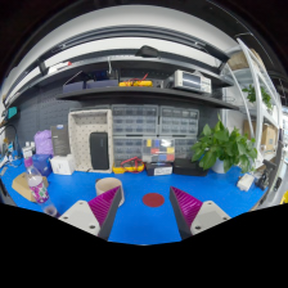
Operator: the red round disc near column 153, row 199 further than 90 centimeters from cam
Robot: No.
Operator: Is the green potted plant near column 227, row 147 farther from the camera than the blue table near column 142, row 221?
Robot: Yes.
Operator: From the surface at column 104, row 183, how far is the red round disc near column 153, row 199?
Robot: 20.3 centimeters.
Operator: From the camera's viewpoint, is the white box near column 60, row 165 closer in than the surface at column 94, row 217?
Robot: No.
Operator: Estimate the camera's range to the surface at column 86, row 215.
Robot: 7.2 centimeters.
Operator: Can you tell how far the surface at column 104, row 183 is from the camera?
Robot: 39.8 centimeters.
